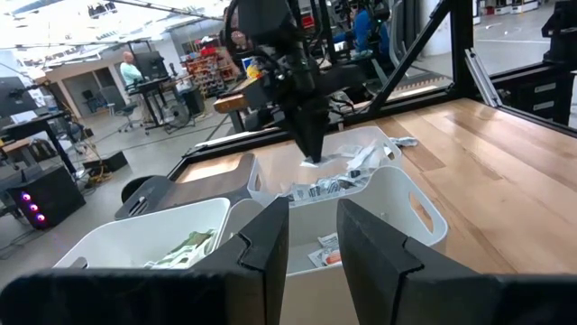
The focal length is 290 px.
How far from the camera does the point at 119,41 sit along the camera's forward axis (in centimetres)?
411.9

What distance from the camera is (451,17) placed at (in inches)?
27.18

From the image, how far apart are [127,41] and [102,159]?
6.030ft

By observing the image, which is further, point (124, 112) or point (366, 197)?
point (124, 112)

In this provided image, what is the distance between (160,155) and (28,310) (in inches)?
144.26

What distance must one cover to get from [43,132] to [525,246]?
4136 millimetres

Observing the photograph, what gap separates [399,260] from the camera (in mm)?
63

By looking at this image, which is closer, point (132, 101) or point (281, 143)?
point (281, 143)

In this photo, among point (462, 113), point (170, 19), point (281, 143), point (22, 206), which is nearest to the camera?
point (462, 113)

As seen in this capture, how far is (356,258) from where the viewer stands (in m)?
0.08

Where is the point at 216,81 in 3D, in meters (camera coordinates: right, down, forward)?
(-1.134, -1.280, 4.454)

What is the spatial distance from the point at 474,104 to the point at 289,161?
1.497 ft

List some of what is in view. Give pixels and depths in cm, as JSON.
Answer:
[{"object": "person", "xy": [132, 69], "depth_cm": 420.4}]

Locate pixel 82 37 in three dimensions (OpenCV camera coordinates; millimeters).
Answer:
(-2858, -1753, 3956)

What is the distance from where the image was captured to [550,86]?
72.2 cm

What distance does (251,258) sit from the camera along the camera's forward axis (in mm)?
63

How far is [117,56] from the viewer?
14.010 feet

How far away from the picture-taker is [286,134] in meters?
0.82
